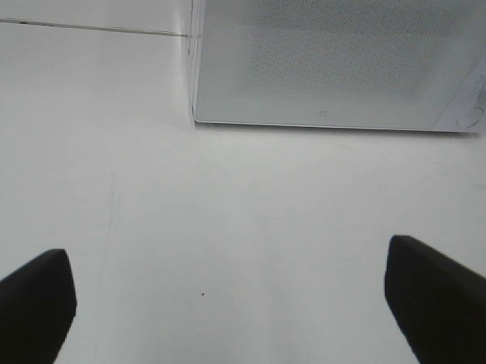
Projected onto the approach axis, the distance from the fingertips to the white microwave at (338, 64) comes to 335mm.
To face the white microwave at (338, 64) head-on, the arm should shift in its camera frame up.
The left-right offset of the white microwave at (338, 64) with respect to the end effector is 119mm to the right.
